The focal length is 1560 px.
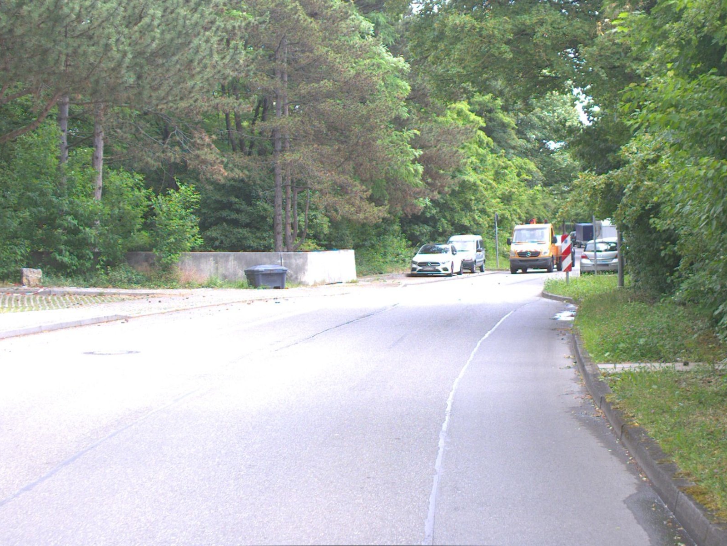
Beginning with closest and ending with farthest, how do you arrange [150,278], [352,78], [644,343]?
[644,343]
[150,278]
[352,78]

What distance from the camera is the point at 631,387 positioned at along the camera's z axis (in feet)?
44.3

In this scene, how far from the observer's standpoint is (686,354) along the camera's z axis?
55.6 feet

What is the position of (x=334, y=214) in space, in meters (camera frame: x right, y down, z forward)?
(-1.12, -2.25, 60.17)

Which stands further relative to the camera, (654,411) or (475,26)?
(475,26)

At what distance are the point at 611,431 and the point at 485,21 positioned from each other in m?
12.4

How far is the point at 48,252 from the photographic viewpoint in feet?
145

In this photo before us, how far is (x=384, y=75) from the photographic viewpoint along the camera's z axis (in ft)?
172

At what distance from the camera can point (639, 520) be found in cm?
846

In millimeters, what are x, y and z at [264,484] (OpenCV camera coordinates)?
(-606, 1286, 9551)

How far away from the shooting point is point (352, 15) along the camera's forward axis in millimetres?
53802

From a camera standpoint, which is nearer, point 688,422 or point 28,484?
point 28,484

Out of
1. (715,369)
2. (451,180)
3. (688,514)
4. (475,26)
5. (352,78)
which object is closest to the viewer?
(688,514)

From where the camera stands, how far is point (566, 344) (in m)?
22.5

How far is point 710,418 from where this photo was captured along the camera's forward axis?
11.5 metres

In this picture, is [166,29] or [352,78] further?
[352,78]

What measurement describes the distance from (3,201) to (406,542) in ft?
126

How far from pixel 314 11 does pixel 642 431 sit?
42518 millimetres

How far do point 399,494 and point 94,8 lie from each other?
27.7m

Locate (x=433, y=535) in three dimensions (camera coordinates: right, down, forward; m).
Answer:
(0.36, 1.34, 8.03)

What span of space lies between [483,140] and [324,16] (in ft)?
60.7

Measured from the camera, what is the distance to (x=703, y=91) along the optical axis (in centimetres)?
1177

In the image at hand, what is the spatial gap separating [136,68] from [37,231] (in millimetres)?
8798
